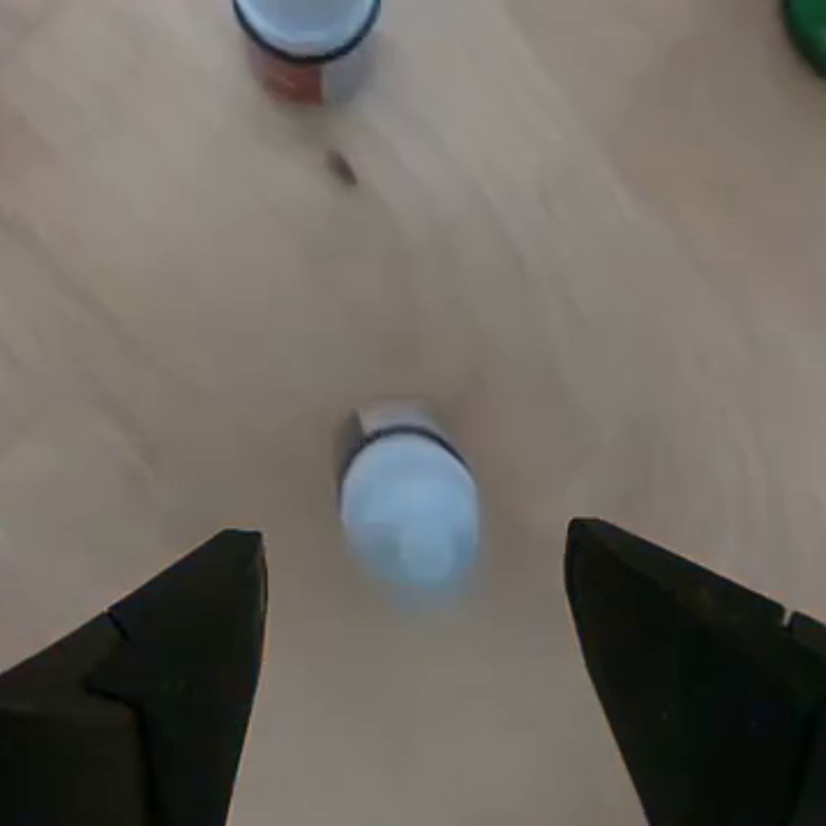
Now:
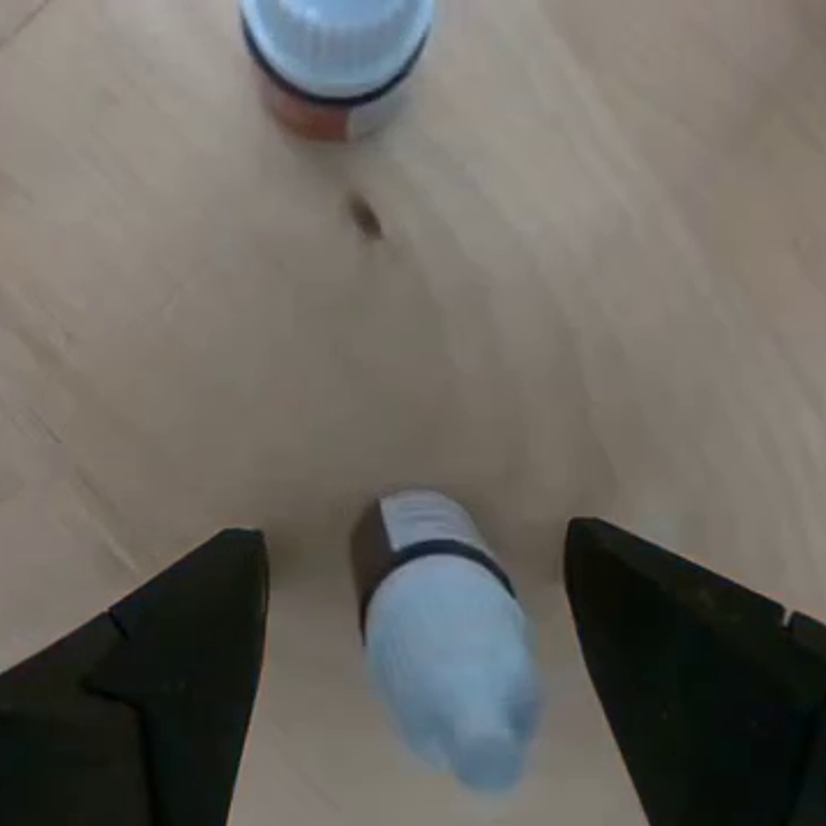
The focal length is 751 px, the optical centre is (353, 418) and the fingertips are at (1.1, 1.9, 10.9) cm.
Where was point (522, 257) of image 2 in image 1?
[477, 200]
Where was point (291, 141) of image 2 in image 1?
[278, 105]
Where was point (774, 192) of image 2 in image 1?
[688, 137]
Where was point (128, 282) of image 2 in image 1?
[144, 229]
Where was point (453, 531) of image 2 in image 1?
[417, 425]
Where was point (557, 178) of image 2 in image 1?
[503, 131]
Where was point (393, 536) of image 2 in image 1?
[366, 426]
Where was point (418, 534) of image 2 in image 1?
[387, 423]
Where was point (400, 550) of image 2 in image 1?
[371, 433]
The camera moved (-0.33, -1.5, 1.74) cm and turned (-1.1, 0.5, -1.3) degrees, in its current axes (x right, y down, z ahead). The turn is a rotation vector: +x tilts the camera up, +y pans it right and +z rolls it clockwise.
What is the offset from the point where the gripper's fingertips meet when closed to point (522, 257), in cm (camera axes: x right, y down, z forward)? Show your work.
In image 1: (477, 200)
Lens distortion: small
Corrected for the turn = (477, 200) rotated by (1.1, -0.5, 1.3) degrees = (476, 187)
Parallax in y = 187 − 257 = -70 px
Pixels from centre = 187 − 418 = -231 px
Depth = (focal length × move down − pixels from centre × move ahead) ÷ parallax = (751 × (-1.5) − (-231) × 1.74) ÷ (-70) = (-1126.5 − (-401.94)) ÷ (-70) = -724.56 ÷ (-70) = 10.4 cm
Right of the camera = (x − centre x) × depth ÷ focal length = (522 − 353) × 10.4 ÷ 751 = 2.3 cm
Down from the camera = (y − centre y) × depth ÷ focal length = (257 − 418) × 10.4 ÷ 751 = -2.2 cm
Offset = (right, down, depth) − fingertips = (2.3, -2.2, 10.4) − (1.1, 1.9, 10.9) = (1.2, -4.1, -0.5) cm
Would the fingertips close on that exact spot? no
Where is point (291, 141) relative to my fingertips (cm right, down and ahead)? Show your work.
In image 1: (278, 105)
Lens distortion: small
Corrected for the turn = (278, 105) rotated by (1.1, -0.5, 1.3) degrees = (278, 86)
Parallax in y = 86 − 141 = -55 px
Pixels from centre = 86 − 418 = -332 px
Depth = (focal length × move down − pixels from centre × move ahead) ÷ parallax = (751 × (-1.5) − (-332) × 1.74) ÷ (-55) = (-1126.5 − (-577.68)) ÷ (-55) = -548.82 ÷ (-55) = 10.0 cm
Right of the camera = (x − centre x) × depth ÷ focal length = (291 − 353) × 10.0 ÷ 751 = -0.8 cm
Down from the camera = (y − centre y) × depth ÷ focal length = (141 − 418) × 10.0 ÷ 751 = -3.7 cm
Offset = (right, down, depth) − fingertips = (-0.8, -3.7, 10.0) − (1.1, 1.9, 10.9) = (-1.9, -5.6, -0.9) cm
Would the fingertips close on that exact spot? no
